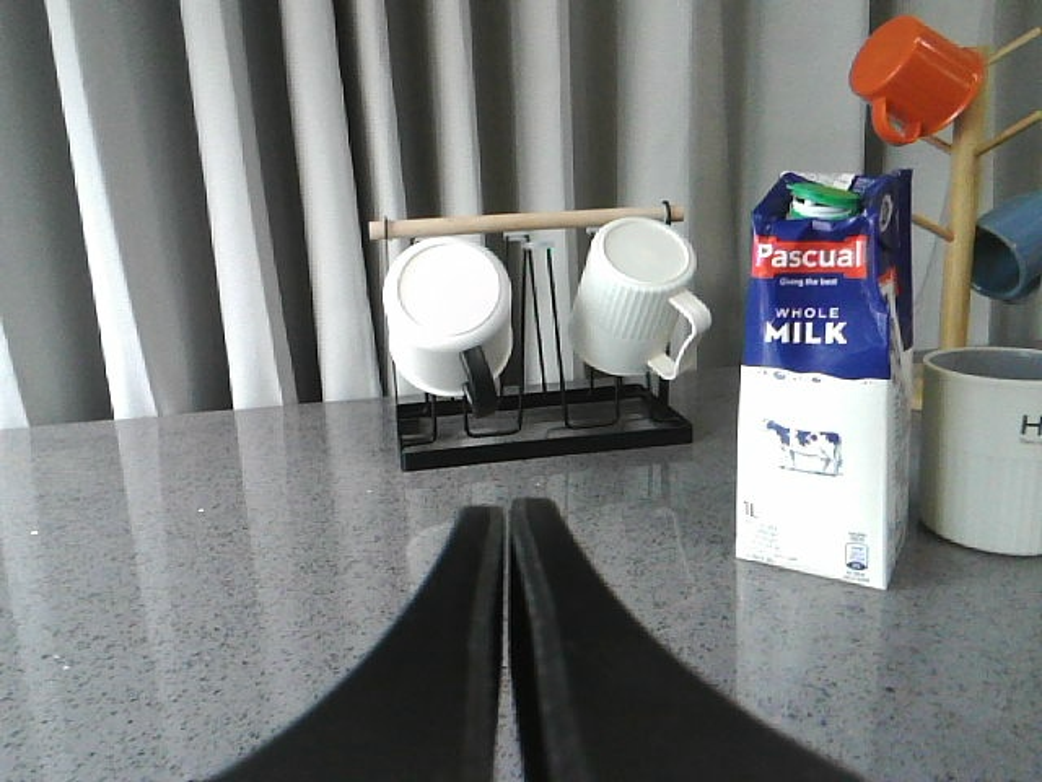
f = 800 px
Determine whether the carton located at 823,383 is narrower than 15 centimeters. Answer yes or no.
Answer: Yes
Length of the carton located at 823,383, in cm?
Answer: 20.6 centimeters
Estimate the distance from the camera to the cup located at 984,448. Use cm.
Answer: 41.9 centimeters
